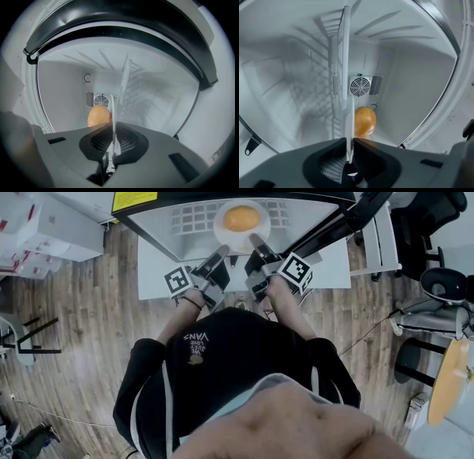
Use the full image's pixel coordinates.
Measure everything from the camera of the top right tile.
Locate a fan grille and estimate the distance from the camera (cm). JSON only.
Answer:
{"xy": [361, 86], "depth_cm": 30.3}

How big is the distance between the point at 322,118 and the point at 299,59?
277mm

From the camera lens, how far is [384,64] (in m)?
0.287

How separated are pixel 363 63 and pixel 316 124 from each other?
333 mm

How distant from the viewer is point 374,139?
0.289m

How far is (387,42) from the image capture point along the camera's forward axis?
22.4 cm

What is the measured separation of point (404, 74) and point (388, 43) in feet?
0.401

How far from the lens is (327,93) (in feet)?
0.959

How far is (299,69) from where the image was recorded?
0.214 meters

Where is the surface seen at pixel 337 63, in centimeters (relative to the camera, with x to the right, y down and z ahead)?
(-6.2, -10.4, 24.1)

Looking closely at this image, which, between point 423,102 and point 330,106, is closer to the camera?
point 423,102

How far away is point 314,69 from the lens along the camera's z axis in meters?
0.233

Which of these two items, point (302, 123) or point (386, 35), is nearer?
point (386, 35)

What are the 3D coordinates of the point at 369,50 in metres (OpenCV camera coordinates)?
(0.046, -0.152, 0.247)

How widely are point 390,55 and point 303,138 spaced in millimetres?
478

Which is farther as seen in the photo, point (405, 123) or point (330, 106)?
point (330, 106)

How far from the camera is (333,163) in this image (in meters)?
0.063

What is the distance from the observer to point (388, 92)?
0.339m
